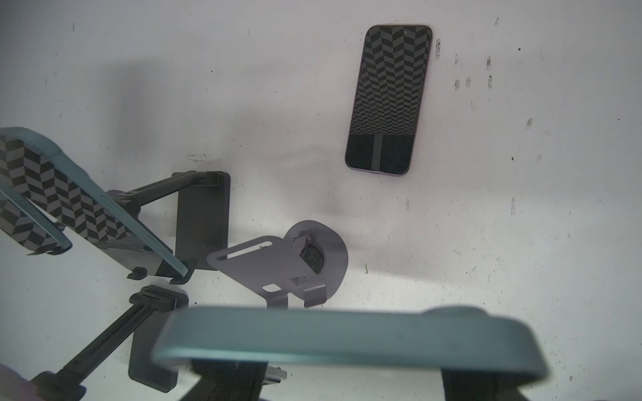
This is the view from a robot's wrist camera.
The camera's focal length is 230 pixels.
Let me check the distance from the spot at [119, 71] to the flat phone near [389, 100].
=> 40.8 cm
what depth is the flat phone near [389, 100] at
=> 23.9 cm
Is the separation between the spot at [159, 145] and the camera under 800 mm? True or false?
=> true
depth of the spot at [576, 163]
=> 20.7 cm
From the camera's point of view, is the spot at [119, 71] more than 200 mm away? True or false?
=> true
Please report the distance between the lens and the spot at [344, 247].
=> 24.8 cm
